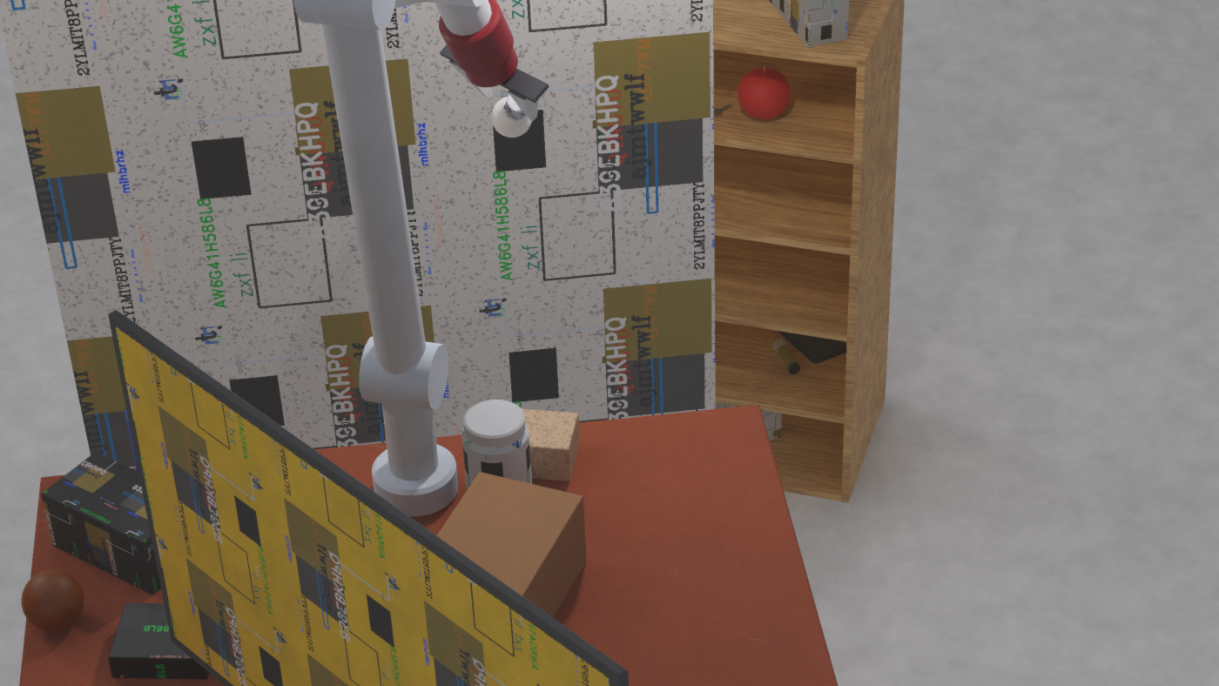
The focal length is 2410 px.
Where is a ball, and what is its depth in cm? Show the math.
Position in the image: (52, 600)
Endpoints: (22, 600), (84, 600)
Span in the image = 84 - 22 = 62 px
True span ≈ 5.5 cm
Distance from the camera = focal length * true span / span in the image = 2410 * 5.5 / 62 = 213.8 cm
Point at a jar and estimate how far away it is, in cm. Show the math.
Position in the image: (496, 441)
Endpoints: (492, 399), (498, 475)
Span in the image = sqrt((498 - 492)^2 + (475 - 399)^2) = 76 px
True span ≈ 7.3 cm
Distance from the camera = focal length * true span / span in the image = 2410 * 7.3 / 76 = 231.5 cm
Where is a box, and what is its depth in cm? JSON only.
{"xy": [104, 521], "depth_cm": 224.9}
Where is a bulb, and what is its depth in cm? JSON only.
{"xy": [509, 118], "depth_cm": 252.8}
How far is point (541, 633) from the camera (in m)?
1.607
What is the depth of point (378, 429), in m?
2.884
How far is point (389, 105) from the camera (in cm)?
206.5
